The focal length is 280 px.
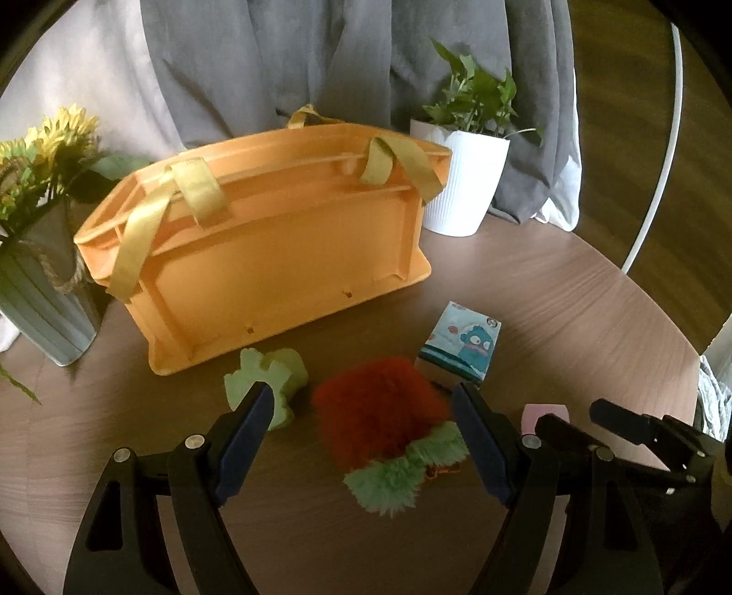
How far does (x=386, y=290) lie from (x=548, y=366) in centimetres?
17.4

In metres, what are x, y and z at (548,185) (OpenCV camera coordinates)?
(0.325, -0.221, 0.379)

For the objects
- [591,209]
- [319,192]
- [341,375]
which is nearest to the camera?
[341,375]

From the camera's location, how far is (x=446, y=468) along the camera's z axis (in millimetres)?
158

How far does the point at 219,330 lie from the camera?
0.212 meters

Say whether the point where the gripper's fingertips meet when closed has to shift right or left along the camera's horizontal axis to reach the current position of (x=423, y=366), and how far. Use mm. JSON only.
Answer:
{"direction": "right", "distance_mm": 45}

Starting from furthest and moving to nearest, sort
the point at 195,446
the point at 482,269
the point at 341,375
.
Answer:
the point at 482,269 > the point at 341,375 > the point at 195,446

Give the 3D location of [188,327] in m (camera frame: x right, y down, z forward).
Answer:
(-0.137, 0.013, 0.192)

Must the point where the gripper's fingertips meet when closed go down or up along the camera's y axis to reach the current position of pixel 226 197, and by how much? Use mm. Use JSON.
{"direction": "up", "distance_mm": 99}

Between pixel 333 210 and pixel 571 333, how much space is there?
280mm

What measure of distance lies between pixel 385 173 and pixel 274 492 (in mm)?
221

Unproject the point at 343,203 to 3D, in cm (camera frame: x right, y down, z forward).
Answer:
(-1.3, -7.6, 19.0)

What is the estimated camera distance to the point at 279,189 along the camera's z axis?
15.6 cm

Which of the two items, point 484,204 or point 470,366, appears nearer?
point 470,366

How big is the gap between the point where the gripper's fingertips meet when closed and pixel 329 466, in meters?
0.076

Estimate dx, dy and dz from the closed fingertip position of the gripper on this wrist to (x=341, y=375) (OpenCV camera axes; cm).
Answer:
(-1.1, 0.0, 1.9)

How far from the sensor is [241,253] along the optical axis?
0.177 m

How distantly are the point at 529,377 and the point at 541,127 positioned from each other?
15.57 inches

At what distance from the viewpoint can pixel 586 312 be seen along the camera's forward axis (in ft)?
0.912

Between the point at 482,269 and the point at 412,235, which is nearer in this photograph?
the point at 412,235

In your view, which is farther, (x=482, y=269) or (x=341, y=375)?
(x=482, y=269)

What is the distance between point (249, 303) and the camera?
0.694ft

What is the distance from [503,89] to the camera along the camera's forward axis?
0.223 meters

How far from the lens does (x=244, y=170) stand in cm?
13.8

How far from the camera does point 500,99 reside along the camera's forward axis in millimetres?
235

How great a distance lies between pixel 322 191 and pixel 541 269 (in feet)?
1.071

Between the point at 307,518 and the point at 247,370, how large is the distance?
0.104 meters
